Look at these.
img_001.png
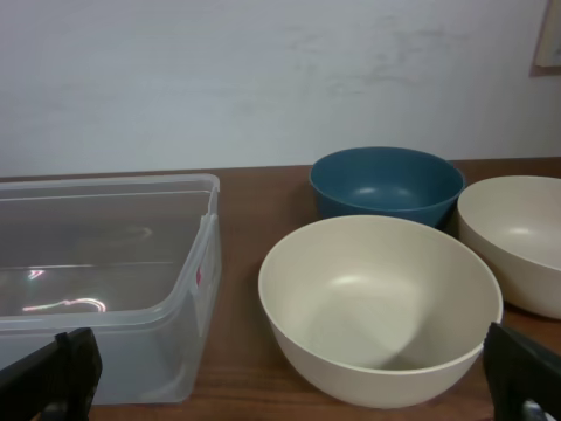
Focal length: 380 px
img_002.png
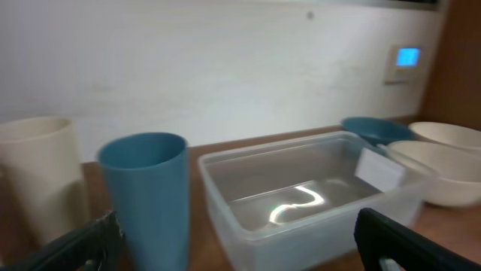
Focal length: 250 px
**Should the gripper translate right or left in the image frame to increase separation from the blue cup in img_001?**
left

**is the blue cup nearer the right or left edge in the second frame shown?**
left

